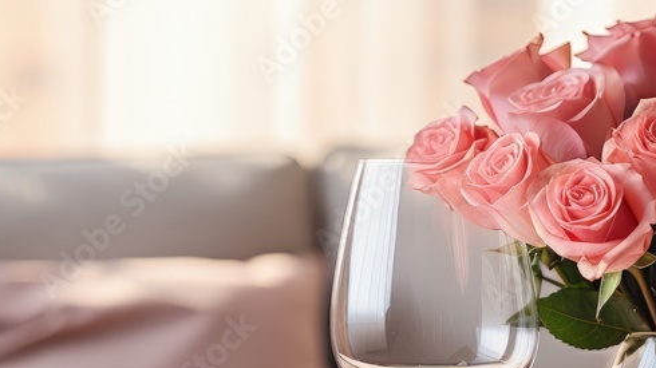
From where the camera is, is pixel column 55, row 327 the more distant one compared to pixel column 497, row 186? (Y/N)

Y

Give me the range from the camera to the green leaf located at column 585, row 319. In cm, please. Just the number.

93

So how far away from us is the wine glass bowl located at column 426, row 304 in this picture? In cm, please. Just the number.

88

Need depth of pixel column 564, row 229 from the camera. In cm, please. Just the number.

83

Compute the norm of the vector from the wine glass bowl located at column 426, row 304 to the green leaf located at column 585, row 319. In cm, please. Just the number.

9

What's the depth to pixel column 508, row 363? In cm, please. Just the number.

89

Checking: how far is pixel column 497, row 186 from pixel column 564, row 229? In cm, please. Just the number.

4

